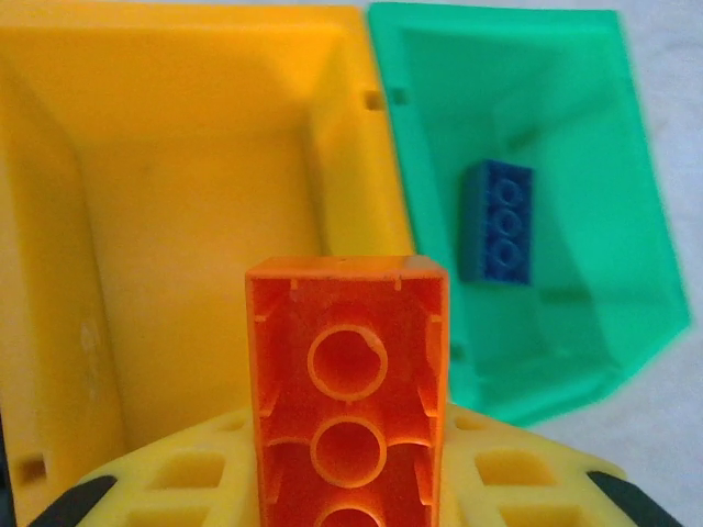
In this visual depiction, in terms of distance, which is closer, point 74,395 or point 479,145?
point 74,395

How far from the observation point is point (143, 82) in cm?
15.0

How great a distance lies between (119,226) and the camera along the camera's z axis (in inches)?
7.24

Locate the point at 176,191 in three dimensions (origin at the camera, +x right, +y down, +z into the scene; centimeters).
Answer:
(-7.6, -3.3, 19.3)

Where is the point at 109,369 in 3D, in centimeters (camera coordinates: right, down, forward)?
(-9.3, 4.1, 16.9)

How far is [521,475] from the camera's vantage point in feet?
0.20

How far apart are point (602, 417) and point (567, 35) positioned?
0.21 meters

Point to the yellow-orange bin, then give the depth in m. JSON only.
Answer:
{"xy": [166, 219], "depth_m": 0.191}

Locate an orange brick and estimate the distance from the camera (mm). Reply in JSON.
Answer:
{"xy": [346, 362], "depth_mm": 76}

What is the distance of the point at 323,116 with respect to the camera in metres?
0.18

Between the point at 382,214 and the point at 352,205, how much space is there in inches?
0.92

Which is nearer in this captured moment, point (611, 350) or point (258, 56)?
point (258, 56)

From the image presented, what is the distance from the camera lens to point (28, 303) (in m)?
0.11

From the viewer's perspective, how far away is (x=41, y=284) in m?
0.12

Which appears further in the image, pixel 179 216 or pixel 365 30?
pixel 179 216

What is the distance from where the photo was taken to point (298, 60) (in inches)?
6.27

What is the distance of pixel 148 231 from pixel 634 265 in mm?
220

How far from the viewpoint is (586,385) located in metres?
0.21

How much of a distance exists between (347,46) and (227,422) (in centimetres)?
12.4
